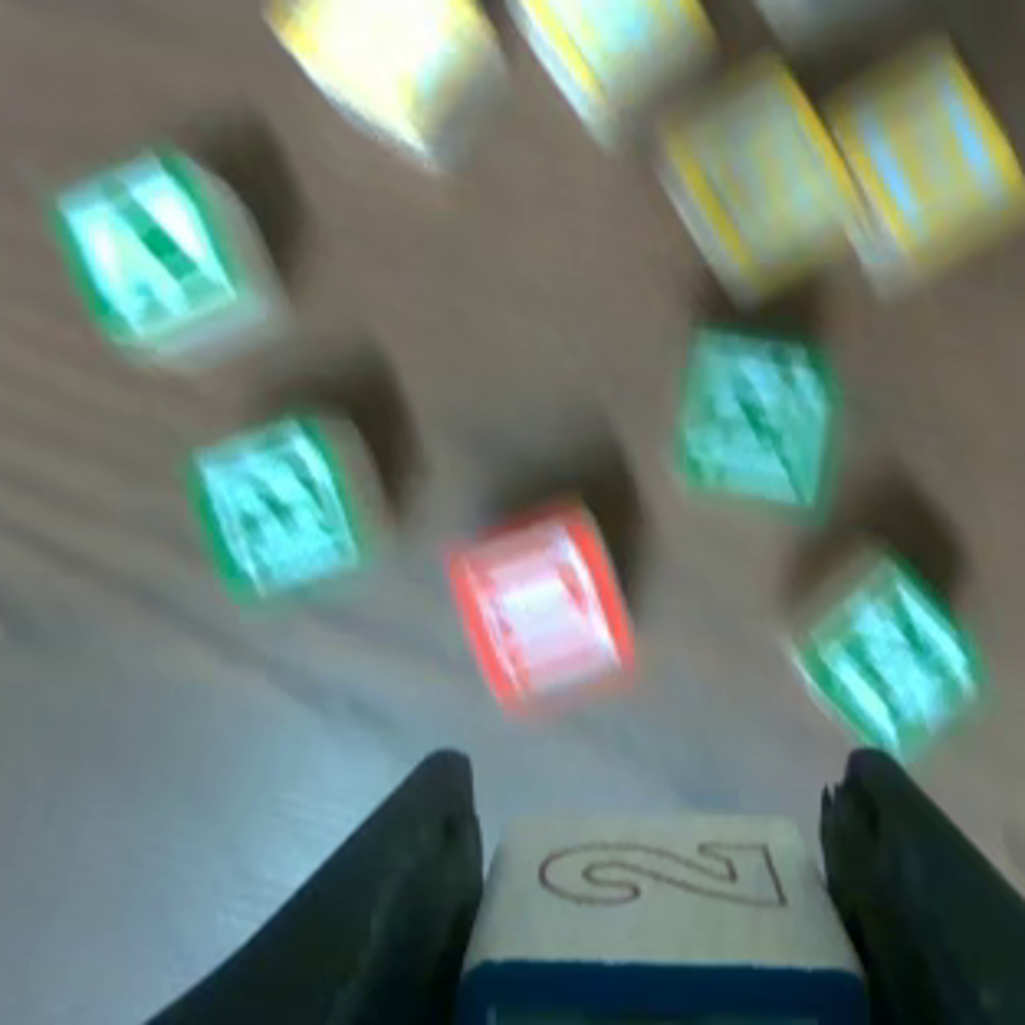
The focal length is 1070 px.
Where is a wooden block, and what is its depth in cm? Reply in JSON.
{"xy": [658, 921], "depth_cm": 7.6}
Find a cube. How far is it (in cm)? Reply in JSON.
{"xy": [609, 11], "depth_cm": 21.6}
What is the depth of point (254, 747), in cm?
24.4
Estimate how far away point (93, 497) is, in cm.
24.4
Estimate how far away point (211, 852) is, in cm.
24.4
